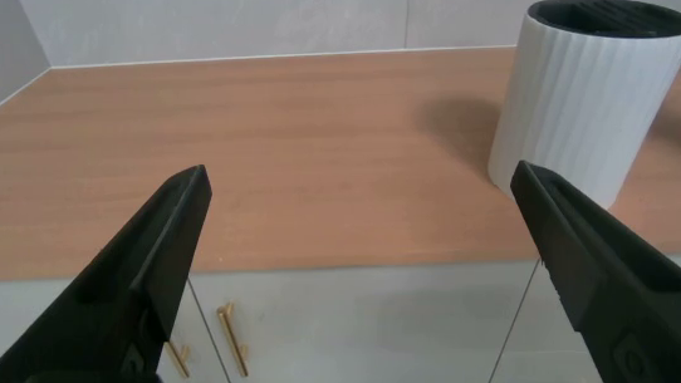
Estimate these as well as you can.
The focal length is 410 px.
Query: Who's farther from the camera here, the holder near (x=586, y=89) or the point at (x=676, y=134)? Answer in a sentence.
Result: Out of the holder near (x=586, y=89) and the point at (x=676, y=134), the one further from the camera is the point at (x=676, y=134).
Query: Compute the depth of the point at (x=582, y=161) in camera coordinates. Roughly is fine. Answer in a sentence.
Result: From the lens, the point at (x=582, y=161) is about 42 centimeters away.
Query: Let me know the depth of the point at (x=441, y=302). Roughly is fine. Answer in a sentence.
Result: The point at (x=441, y=302) appears at a camera distance of 49 centimeters.
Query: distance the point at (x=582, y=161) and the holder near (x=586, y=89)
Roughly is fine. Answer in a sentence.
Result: The actual distance between the point at (x=582, y=161) and the holder near (x=586, y=89) is close to 8 centimeters.
